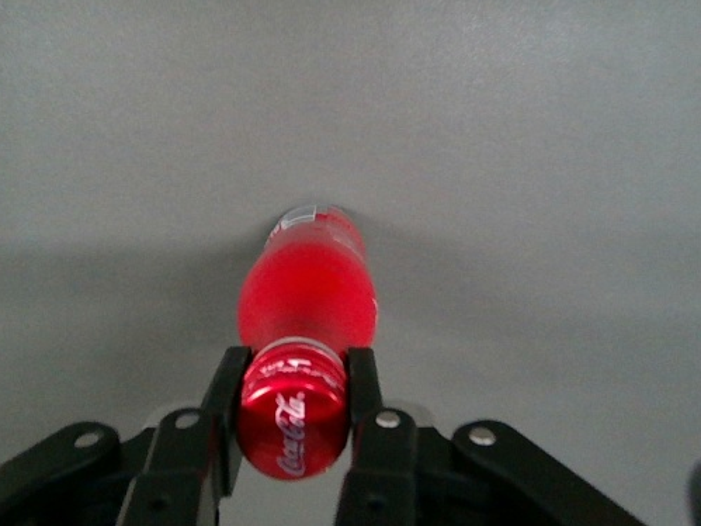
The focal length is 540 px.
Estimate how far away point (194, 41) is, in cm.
30.0
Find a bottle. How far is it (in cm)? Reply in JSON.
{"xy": [306, 300], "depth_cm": 16.7}
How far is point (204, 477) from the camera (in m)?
0.10
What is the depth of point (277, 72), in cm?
30.3
